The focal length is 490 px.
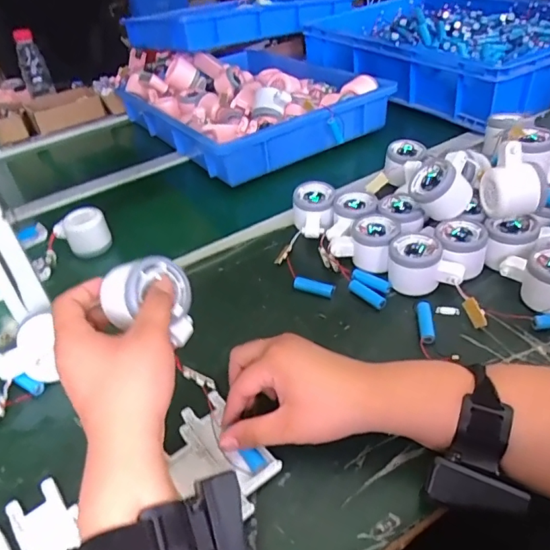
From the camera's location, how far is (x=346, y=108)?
80.8 cm

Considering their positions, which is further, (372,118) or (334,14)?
(334,14)

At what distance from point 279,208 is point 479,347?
0.542 m

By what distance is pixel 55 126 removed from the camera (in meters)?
1.100

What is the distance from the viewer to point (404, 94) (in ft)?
3.160

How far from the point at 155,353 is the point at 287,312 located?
24.0cm

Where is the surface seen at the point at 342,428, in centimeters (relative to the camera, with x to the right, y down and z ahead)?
(5.4, 12.3, 39.1)

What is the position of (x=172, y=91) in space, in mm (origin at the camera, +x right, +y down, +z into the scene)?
(-213, -381, 1011)

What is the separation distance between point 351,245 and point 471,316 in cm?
16.3

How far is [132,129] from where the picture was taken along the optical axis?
45.13 inches

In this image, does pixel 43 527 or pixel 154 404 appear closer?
pixel 154 404

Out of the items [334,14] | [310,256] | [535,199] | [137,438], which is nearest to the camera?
[137,438]

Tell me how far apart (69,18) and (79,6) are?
0.043 meters

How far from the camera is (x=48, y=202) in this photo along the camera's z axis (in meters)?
0.831

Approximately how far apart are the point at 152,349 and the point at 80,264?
42.6cm

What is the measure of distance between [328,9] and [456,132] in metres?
0.555

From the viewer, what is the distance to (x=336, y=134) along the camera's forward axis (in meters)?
0.831

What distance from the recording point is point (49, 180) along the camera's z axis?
3.711 feet

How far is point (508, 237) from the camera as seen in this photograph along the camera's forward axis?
1.790 feet

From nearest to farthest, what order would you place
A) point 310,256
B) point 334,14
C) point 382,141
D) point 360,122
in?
point 310,256 < point 360,122 < point 382,141 < point 334,14

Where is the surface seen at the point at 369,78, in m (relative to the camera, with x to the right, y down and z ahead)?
(0.167, -0.346, 0.861)

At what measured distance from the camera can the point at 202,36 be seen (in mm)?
1084

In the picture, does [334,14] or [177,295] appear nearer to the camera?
[177,295]
